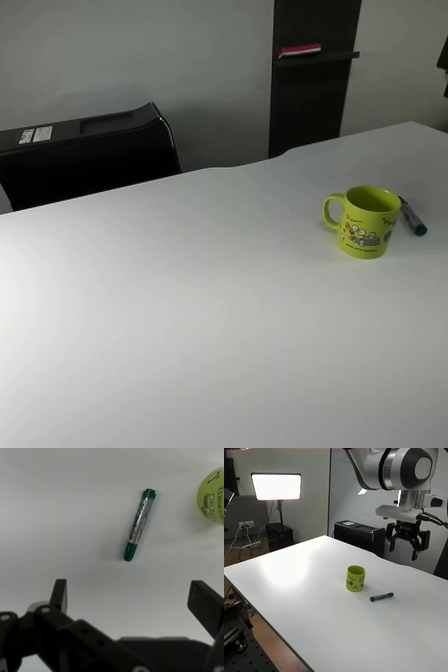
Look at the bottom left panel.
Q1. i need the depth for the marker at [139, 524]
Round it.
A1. Depth: 37 centimeters.

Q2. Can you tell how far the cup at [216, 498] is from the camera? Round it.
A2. Roughly 31 centimeters.

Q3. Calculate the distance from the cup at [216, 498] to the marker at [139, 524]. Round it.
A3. approx 11 centimeters

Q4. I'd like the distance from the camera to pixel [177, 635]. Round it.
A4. Its depth is about 47 centimeters.

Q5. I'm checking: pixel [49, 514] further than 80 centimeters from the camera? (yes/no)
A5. No

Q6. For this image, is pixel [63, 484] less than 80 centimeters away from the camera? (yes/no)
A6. Yes

